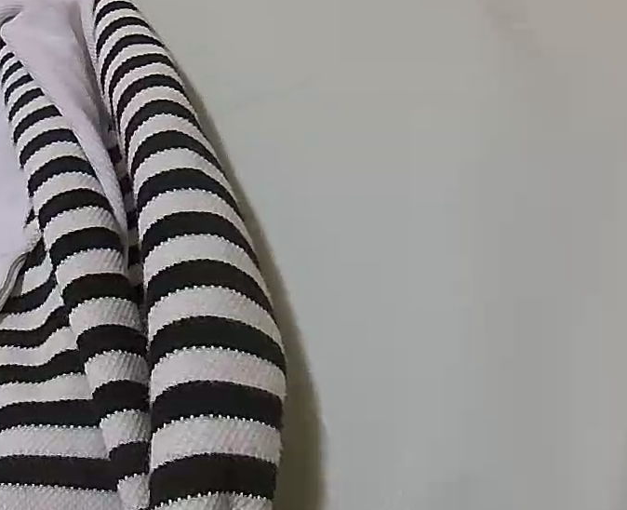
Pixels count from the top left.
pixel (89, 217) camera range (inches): 7.1
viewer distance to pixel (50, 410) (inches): 6.4
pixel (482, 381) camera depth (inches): 7.5
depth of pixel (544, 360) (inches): 7.5
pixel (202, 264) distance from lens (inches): 6.1
